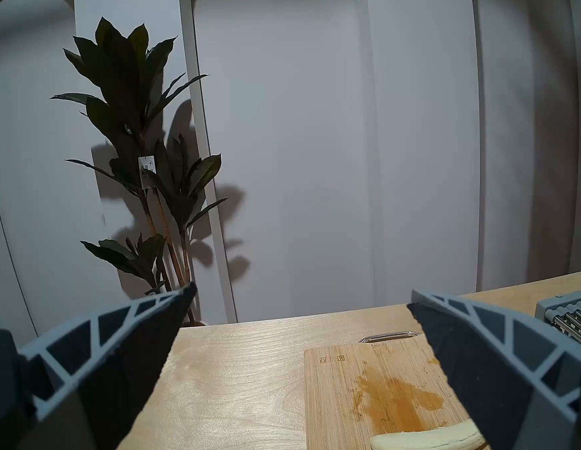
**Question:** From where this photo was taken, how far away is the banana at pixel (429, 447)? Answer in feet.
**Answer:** 0.9

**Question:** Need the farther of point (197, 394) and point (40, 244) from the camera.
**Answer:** point (40, 244)

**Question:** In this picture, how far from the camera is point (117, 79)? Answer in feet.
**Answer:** 3.4

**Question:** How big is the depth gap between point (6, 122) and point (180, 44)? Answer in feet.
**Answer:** 0.8

